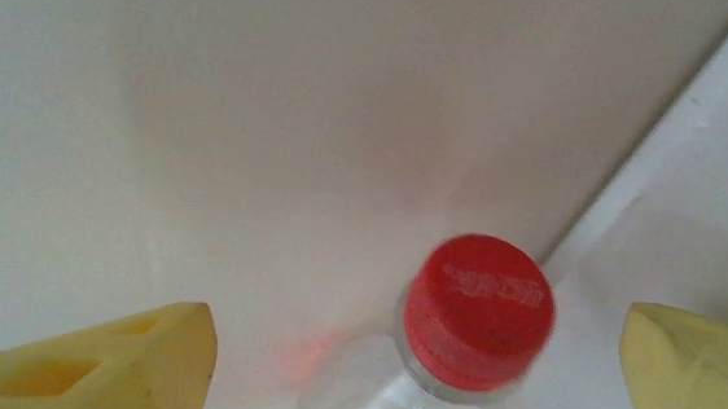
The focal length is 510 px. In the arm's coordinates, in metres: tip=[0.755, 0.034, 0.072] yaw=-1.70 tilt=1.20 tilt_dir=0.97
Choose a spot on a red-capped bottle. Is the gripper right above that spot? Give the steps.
Red-capped bottle: pixel (499, 290)
Where the gripper would land: (447, 324)
Offset right in the picture ≈ 0.001 m
Offset up in the picture ≈ 0.006 m
Picture right, in the arm's axes = (cos(yaw), sin(yaw)) = (cos(-1.70), sin(-1.70)) = (-0.129, -0.992)
Picture up, in the arm's axes = (-sin(yaw), cos(yaw)) = (0.992, -0.129)
Move = offset right · picture right + offset up · picture up = 0.001 · (-0.129, -0.992) + 0.006 · (0.992, -0.129) = (0.006, -0.002) m
Goal = tip + move = (0.755, 0.034) + (0.006, -0.002) = (0.761, 0.032) m
Distance to move = √(0.006² + (-0.002)²) = 0.006 m
Lined up (within 0.02 m)? 0.006 < 0.02, so yes
